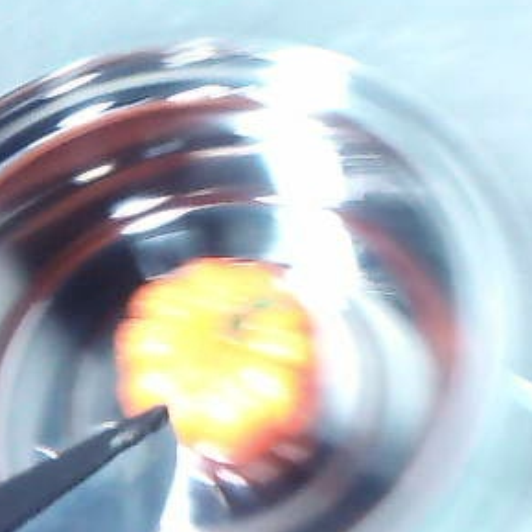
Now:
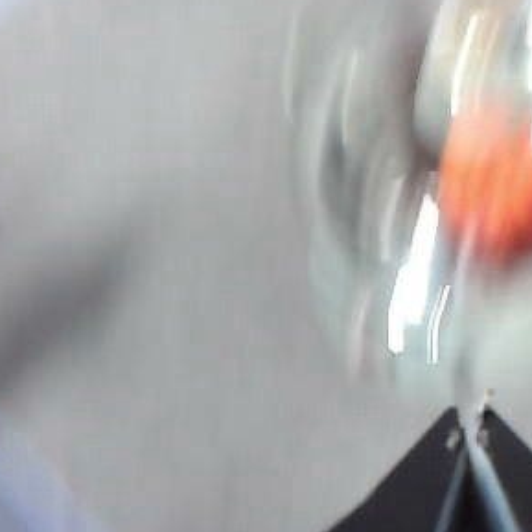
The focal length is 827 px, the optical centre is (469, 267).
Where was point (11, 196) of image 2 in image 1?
out of view
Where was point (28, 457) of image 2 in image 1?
out of view
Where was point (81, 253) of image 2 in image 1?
out of view
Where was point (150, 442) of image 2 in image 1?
out of view
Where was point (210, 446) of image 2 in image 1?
out of view
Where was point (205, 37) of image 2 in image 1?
out of view
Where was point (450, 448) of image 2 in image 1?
on the gripper
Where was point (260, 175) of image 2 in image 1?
out of view
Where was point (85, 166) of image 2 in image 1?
out of view
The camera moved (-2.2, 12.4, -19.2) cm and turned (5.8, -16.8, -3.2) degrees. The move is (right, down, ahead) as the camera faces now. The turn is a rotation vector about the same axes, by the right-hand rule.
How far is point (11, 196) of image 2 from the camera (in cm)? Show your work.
Match in image 1: out of view, so can't triangulate
Depth by eye ≈ 68.8 cm
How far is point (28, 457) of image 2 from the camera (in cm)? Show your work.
Match in image 1: out of view, so can't triangulate
Depth by eye ≈ 56.2 cm
